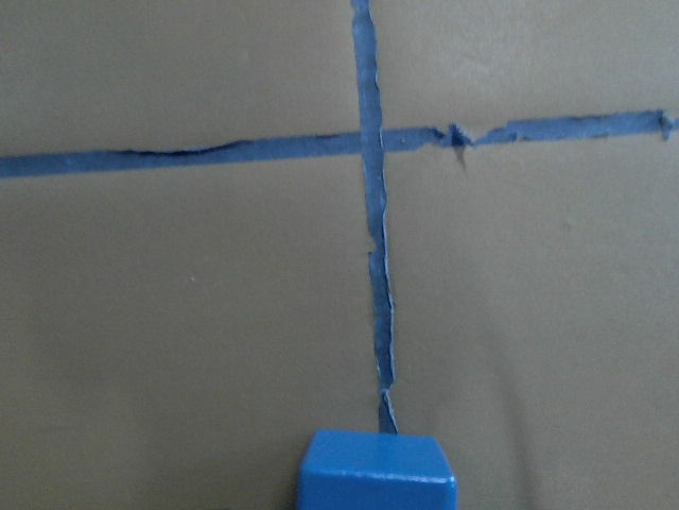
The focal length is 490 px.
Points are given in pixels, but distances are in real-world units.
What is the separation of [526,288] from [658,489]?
98 millimetres

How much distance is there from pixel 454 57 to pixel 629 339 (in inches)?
5.47

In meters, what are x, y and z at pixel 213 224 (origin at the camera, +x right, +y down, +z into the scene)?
(-0.052, -0.012, 0.203)

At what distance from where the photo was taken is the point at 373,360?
198mm

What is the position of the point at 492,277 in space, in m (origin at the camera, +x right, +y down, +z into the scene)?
(0.063, 0.010, 0.202)

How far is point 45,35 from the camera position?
21.0 centimetres

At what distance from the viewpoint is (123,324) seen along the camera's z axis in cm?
20.3

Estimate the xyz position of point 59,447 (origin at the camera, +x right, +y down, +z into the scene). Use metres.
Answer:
(-0.115, 0.080, 0.200)

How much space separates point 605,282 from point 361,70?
13.5cm

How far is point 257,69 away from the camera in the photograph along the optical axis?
208 millimetres

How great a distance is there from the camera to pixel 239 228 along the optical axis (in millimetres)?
202

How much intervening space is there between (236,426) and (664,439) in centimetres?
17.6

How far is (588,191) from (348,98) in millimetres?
108

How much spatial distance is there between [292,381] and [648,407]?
147 mm

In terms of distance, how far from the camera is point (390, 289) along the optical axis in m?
0.200

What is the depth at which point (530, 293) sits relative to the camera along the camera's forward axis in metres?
0.202

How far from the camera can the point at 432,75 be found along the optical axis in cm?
20.9

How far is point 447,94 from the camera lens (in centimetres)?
20.9
